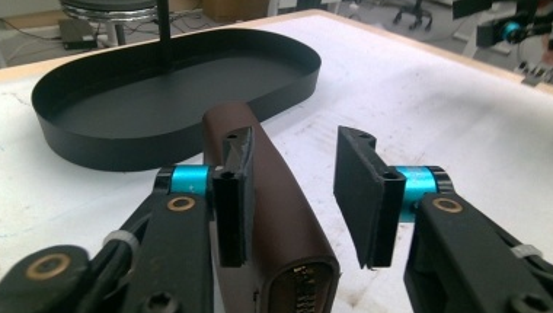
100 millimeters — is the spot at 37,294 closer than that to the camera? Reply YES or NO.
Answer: YES
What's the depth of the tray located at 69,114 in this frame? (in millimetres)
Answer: The range from the camera to the tray located at 69,114 is 270 millimeters.
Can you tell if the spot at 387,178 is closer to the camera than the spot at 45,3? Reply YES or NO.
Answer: YES
